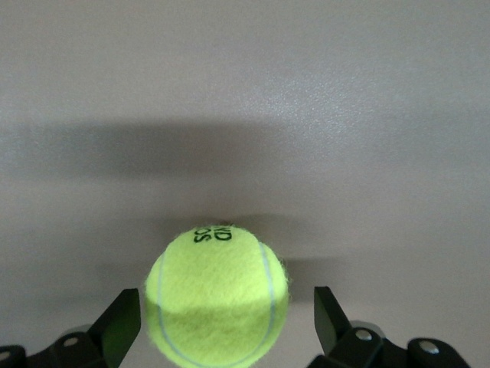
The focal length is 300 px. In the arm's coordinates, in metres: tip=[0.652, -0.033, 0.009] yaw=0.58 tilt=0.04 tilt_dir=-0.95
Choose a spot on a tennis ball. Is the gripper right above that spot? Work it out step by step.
Tennis ball: pixel (217, 295)
Going straight down, the gripper lands at: (227, 293)
Gap right in the picture ~ -0.002 m
Gap up in the picture ~ 0.023 m
Picture right, in the arm's axes = (cos(yaw), sin(yaw)) = (cos(0.58), sin(0.58)) = (0.836, 0.548)
Picture up, in the arm's axes = (-sin(yaw), cos(yaw)) = (-0.548, 0.836)
Move = gap right * picture right + gap up * picture up = -0.002 * (0.836, 0.548) + 0.023 * (-0.548, 0.836) = (-0.014, 0.018) m
Goal = tip + move = (0.652, -0.033) + (-0.014, 0.018) = (0.638, -0.015) m
Length of the move = sqrt((-0.014)**2 + 0.018**2) = 0.023 m
Lined up (within 0.02 m)? 0.023 >= 0.02, so no
